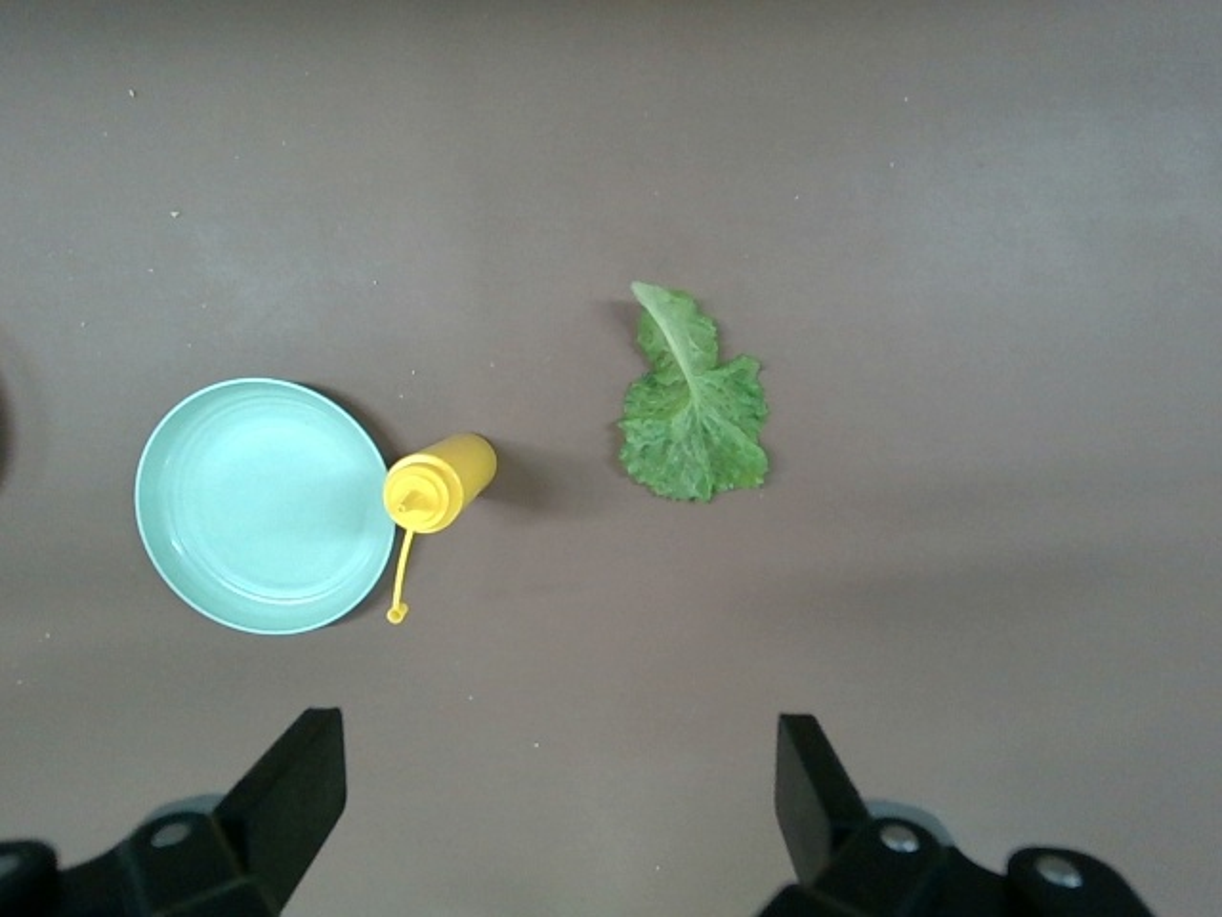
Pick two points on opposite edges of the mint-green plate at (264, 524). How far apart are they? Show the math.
Physical span ≈ 19.7 cm
Edges: (265, 379), (265, 633)
Span in the image = 633 - 379 = 254 px
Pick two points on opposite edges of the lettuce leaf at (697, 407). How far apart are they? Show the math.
Physical span ≈ 13.6 cm
Edges: (688, 498), (706, 318)
Span in the image = √((706 - 688)² + (498 - 318)²) = 181 px
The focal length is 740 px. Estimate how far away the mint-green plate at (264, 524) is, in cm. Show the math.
Depth = focal length × physical span / span in the image = 740 × 19.7 / 254 = 57.4 cm
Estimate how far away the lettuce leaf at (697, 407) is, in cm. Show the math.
Depth = focal length × physical span / span in the image = 740 × 13.6 / 181 = 55.6 cm
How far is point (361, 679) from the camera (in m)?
0.602
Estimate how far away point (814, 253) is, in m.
0.546
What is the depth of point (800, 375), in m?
0.561
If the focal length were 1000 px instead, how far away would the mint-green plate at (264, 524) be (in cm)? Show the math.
Depth = focal length × physical span / span in the image = 1000 × 19.7 / 254 = 77.6 cm
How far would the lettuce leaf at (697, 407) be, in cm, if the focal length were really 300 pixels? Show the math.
Depth = focal length × physical span / span in the image = 300 × 13.6 / 181 = 22.5 cm
